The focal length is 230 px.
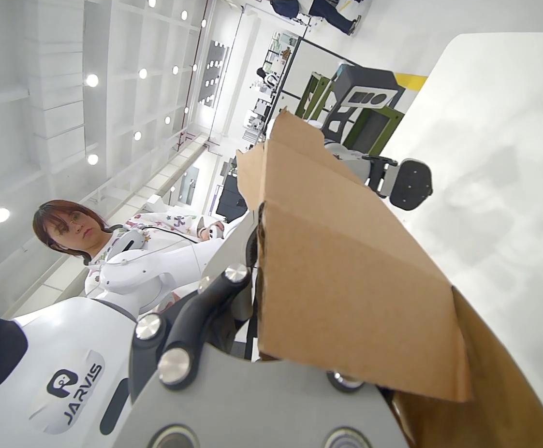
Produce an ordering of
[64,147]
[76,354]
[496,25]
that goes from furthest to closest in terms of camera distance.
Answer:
1. [64,147]
2. [496,25]
3. [76,354]

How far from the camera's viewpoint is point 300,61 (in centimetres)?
130.6

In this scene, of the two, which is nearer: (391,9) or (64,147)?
(391,9)

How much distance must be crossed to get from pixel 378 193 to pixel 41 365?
19.63 inches

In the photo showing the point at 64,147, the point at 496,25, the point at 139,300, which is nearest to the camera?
the point at 139,300

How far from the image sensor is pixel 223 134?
6.342 m

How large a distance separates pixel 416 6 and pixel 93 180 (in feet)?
20.420

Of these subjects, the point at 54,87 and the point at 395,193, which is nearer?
the point at 395,193

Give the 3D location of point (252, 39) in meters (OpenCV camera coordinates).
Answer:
(-0.480, -4.563, 5.204)

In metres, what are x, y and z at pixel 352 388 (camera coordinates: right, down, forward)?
(0.019, 0.038, 0.053)

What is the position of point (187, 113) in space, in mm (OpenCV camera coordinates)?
(-2509, -3279, 6499)

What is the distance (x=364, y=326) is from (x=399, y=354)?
12 millimetres

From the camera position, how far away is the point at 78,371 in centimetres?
29.7

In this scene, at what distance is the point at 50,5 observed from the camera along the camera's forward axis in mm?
2849

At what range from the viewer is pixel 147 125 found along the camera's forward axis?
567.4 centimetres

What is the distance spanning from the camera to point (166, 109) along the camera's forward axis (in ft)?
19.470

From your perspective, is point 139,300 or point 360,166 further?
point 139,300

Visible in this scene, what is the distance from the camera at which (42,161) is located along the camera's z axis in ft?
12.850

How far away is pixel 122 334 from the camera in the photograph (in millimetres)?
373

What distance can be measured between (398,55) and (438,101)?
1.651 metres

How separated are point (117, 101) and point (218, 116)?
248.1 cm

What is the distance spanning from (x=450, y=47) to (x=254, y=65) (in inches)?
246.58

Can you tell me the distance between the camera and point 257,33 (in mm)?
5110
